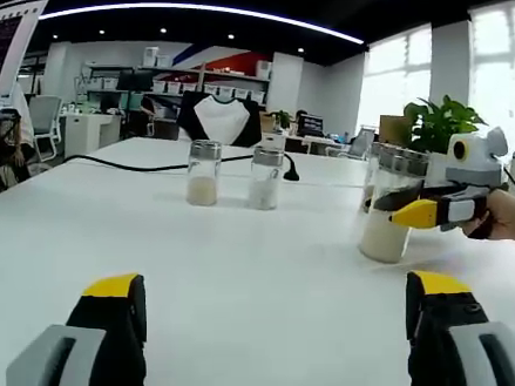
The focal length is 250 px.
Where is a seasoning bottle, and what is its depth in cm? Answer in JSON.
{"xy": [205, 153], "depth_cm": 32.1}
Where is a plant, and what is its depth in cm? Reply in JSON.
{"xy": [435, 123], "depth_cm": 76.5}
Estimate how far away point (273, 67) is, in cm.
503.0
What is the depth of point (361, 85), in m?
4.173
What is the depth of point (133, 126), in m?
3.705
